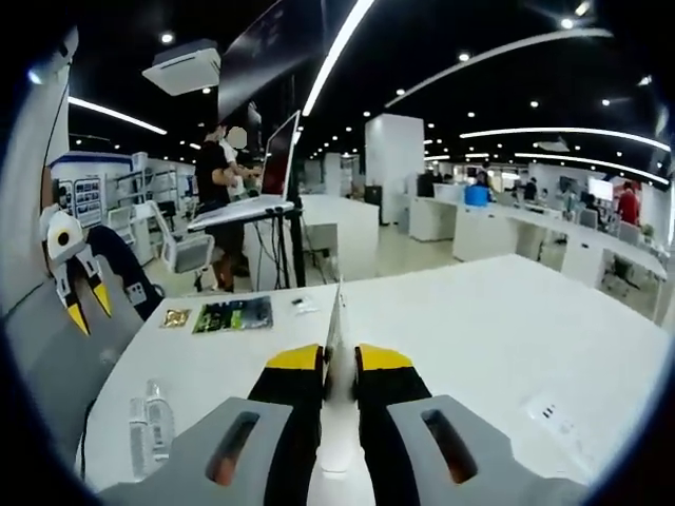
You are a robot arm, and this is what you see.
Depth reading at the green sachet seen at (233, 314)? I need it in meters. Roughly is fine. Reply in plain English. The depth of the green sachet seen at (233, 314) is 0.4 m.
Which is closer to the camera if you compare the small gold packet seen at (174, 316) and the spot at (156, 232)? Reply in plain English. Between the small gold packet seen at (174, 316) and the spot at (156, 232), the one more in the foreground is the small gold packet seen at (174, 316).
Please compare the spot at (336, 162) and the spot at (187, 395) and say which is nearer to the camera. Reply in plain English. Out of the spot at (336, 162) and the spot at (187, 395), closest to the camera is the spot at (187, 395).
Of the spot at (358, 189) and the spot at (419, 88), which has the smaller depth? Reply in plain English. Of the two, the spot at (358, 189) and the spot at (419, 88), the one nearest the camera is the spot at (419, 88).
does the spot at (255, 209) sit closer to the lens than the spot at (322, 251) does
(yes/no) Yes.
